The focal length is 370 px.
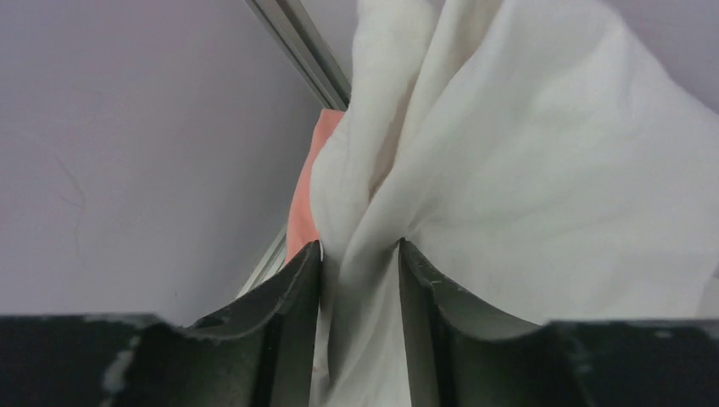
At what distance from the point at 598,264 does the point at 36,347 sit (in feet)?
0.724

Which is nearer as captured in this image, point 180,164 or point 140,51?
point 140,51

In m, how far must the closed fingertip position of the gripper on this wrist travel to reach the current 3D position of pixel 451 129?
0.064

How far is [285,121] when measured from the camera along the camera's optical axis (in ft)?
1.336

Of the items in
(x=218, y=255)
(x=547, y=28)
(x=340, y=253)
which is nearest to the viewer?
(x=340, y=253)

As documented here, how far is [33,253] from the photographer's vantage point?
0.880ft

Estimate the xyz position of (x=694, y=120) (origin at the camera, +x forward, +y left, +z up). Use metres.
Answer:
(0.174, -0.157, 0.040)

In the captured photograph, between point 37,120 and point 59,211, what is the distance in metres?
0.070

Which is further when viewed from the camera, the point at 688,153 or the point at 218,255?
the point at 218,255

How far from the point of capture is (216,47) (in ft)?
0.999

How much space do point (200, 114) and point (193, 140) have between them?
2.5 centimetres

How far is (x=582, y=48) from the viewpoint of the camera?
16.9 cm

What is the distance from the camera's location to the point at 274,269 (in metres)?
0.447

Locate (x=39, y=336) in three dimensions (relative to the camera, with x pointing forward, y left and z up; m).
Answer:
(0.033, 0.029, -0.012)

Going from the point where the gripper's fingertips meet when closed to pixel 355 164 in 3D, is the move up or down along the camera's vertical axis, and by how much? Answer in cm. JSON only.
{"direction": "up", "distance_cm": 3.4}

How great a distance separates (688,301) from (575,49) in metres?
0.142

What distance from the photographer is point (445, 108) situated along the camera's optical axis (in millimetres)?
153

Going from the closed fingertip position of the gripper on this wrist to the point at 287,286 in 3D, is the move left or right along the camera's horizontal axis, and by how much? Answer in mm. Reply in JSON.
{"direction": "left", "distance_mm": 19}

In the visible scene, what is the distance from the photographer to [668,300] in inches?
7.44

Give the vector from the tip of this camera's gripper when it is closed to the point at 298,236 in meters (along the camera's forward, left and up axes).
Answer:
(0.136, 0.050, -0.006)

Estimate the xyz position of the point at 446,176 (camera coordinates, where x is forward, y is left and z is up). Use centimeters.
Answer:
(16.7, -3.7, 1.3)

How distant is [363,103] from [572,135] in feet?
0.355

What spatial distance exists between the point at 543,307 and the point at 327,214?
0.131 metres

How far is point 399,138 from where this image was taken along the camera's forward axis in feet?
0.499

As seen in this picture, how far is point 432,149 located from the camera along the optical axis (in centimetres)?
15.2

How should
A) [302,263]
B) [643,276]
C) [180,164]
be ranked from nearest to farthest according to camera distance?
[302,263] < [643,276] < [180,164]

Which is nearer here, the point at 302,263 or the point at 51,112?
the point at 302,263
